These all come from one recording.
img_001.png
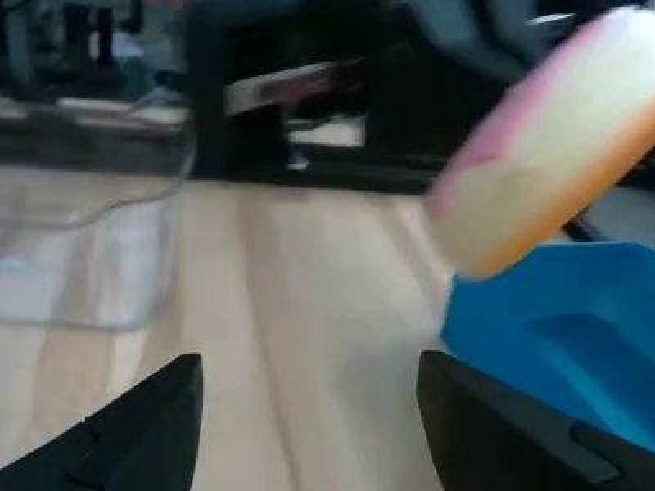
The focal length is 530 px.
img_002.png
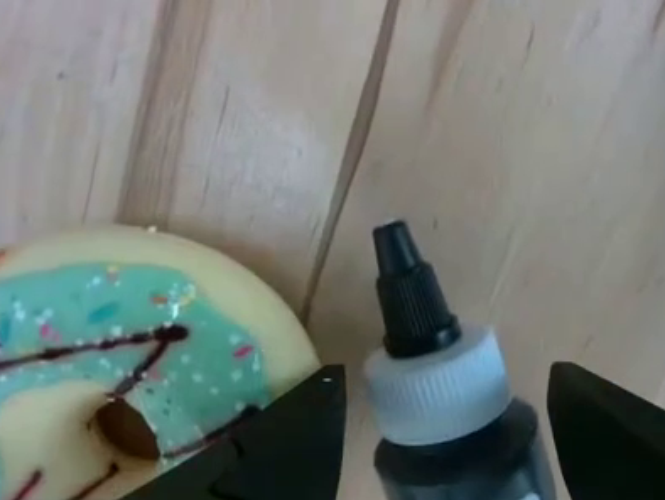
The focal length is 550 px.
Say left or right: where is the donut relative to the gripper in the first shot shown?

right

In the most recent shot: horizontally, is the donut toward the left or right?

left

